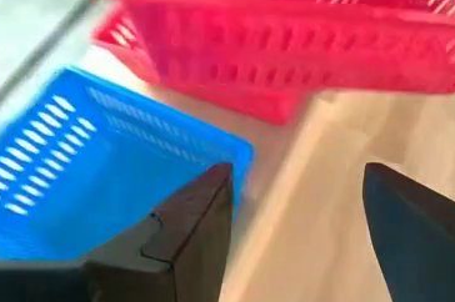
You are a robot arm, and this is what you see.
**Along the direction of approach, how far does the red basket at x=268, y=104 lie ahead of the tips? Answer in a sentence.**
It's 15.8 centimetres.

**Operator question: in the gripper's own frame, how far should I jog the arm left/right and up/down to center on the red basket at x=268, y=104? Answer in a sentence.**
It's 1.1 centimetres to the left and 3.1 centimetres down.

